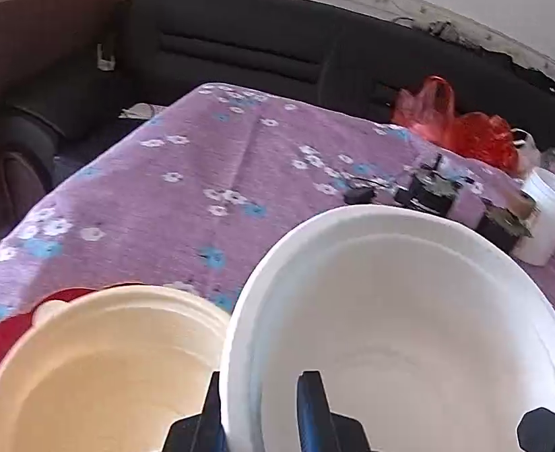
How far away from the viewer does the spot at pixel [75, 166] sit (m)? Reply in plain English.
From where the picture was taken, the spot at pixel [75, 166] is about 1.11 meters away.
How far away from the viewer does the spot at pixel [443, 268] sit (m)? Reply in plain English.
From where the picture was taken, the spot at pixel [443, 268] is about 0.17 meters away.
How far away from the viewer does the spot at pixel [357, 92] sit (m)? Reply in plain English.
From where the picture was taken, the spot at pixel [357, 92] is about 1.38 meters away.
How far away from the viewer does the spot at pixel [232, 26] sit (m)? Reply in plain English.
From where the picture was taken, the spot at pixel [232, 26] is about 1.40 meters away.
How far away from the viewer does the spot at pixel [281, 58] sit (m)? Reply in plain English.
From where the picture was taken, the spot at pixel [281, 58] is about 1.42 meters away.
